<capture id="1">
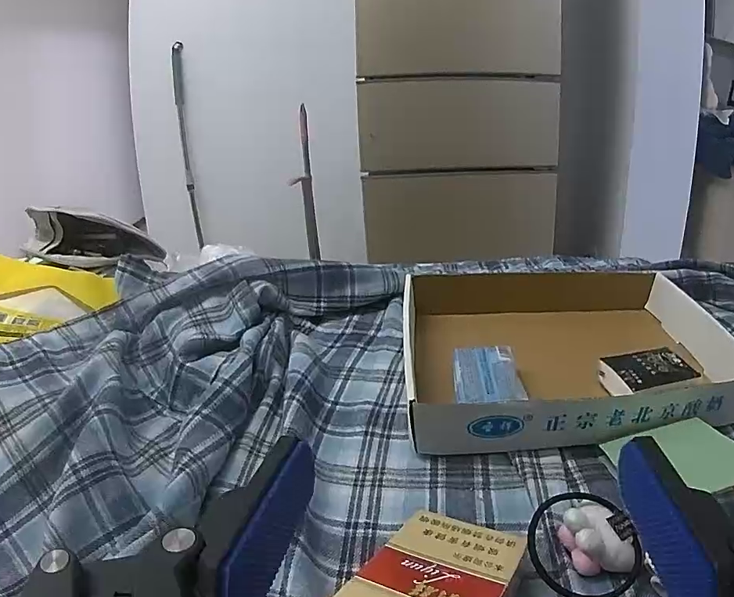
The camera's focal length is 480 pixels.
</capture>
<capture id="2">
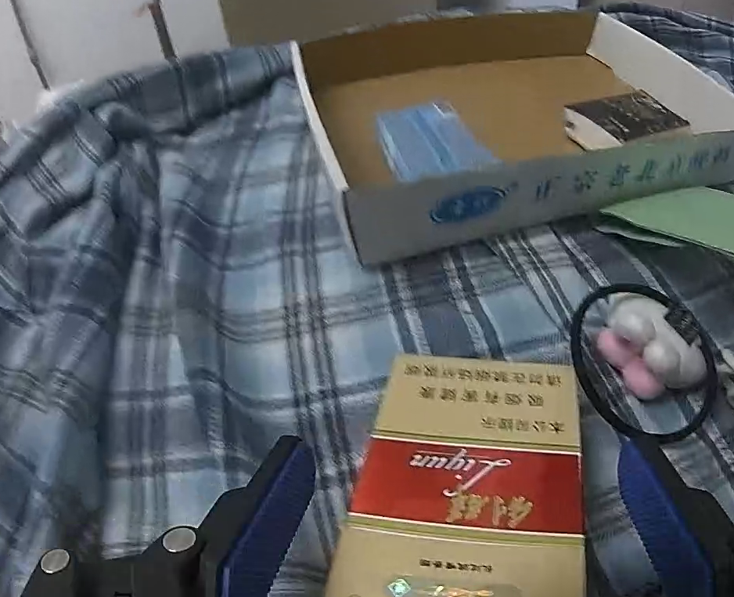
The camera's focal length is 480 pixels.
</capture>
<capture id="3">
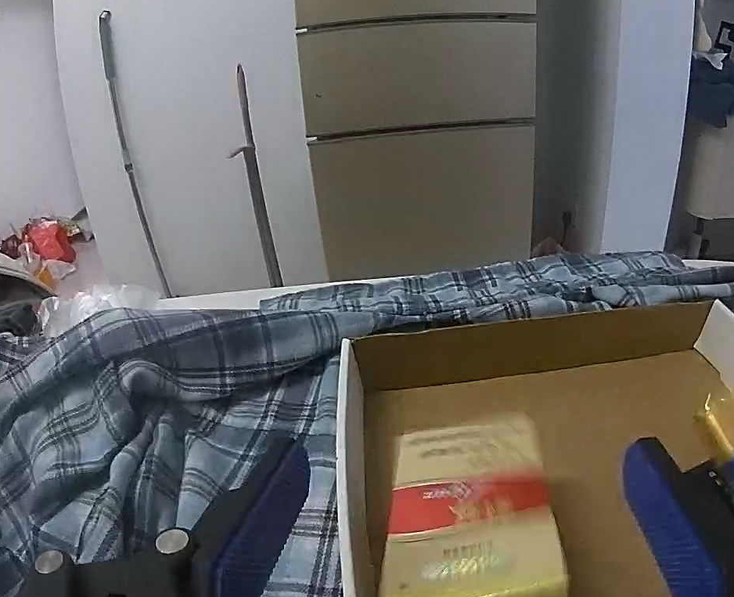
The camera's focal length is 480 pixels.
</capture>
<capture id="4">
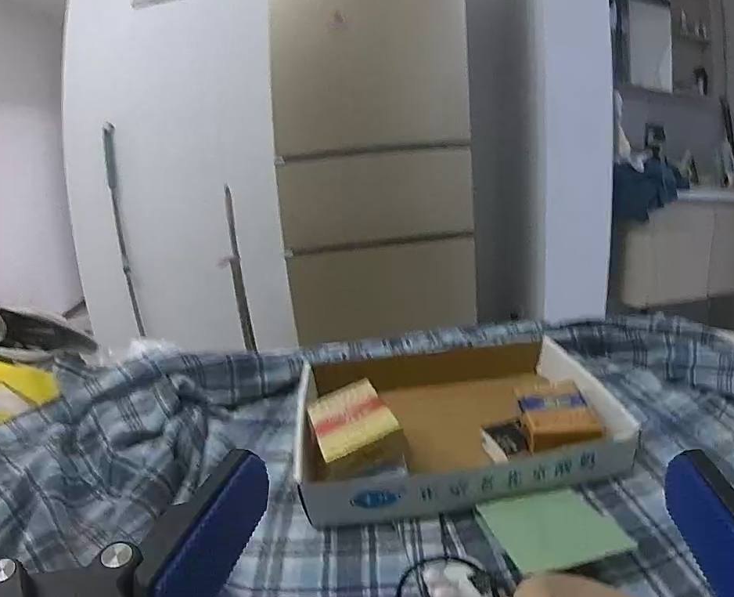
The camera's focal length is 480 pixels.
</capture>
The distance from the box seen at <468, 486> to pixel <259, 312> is 159.8 cm.
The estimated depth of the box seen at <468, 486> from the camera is 28.7 cm.
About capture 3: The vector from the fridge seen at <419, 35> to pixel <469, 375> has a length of 87.4 cm.
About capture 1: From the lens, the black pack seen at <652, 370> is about 28.2 cm away.
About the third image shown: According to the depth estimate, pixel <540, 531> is 13.1 cm from the camera.
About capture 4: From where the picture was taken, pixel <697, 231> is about 140.9 cm away.
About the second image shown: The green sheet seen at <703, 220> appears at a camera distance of 15.3 cm.
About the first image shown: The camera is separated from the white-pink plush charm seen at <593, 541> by 16.5 cm.
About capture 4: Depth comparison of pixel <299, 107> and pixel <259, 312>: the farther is pixel <259, 312>.
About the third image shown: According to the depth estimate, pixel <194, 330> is 28.2 cm from the camera.
